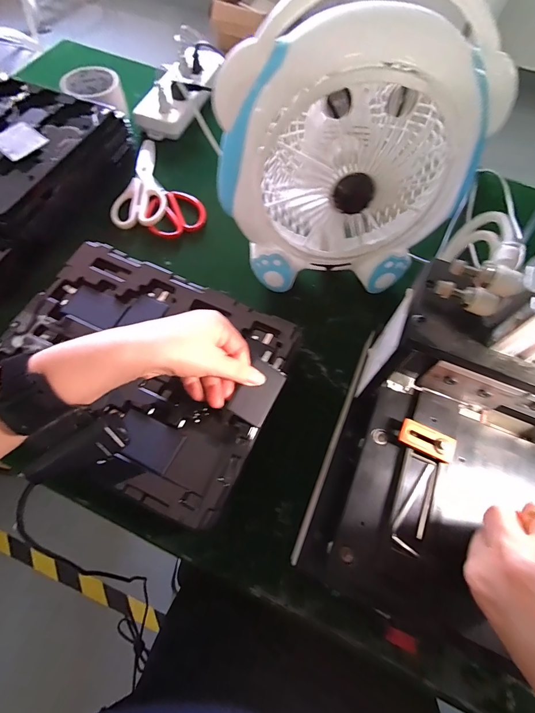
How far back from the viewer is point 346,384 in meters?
0.396

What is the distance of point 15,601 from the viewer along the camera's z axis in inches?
30.68

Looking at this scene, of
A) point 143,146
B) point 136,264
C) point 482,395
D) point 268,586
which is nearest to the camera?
point 482,395

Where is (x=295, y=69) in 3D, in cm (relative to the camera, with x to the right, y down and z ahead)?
(2.2, -22.7, 26.9)

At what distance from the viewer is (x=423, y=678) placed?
0.291 metres

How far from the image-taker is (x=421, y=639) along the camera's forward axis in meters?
0.303

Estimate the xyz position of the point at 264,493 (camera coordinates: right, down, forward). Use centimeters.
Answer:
(-0.3, 14.1, 35.1)

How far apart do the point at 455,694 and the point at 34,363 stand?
16.41 inches

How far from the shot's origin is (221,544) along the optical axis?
329mm

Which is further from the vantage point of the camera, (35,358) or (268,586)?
(268,586)

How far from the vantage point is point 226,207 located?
1.217ft

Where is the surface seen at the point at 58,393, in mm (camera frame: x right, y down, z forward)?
(-143, 25, 233)

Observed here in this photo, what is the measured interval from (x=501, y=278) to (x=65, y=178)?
1.655 ft

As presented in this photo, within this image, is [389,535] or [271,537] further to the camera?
[271,537]

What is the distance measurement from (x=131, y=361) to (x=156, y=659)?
479 millimetres

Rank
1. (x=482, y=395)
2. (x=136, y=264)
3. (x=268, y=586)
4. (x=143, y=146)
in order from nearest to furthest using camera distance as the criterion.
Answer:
1. (x=482, y=395)
2. (x=268, y=586)
3. (x=136, y=264)
4. (x=143, y=146)

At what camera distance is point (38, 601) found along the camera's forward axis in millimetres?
814

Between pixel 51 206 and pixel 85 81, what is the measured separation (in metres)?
0.300

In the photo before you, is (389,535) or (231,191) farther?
(231,191)

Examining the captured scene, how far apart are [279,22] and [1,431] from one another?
352 millimetres

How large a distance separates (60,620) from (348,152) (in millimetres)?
1162

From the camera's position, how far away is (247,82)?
10.84 inches

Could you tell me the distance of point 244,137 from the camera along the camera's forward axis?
11.91 inches
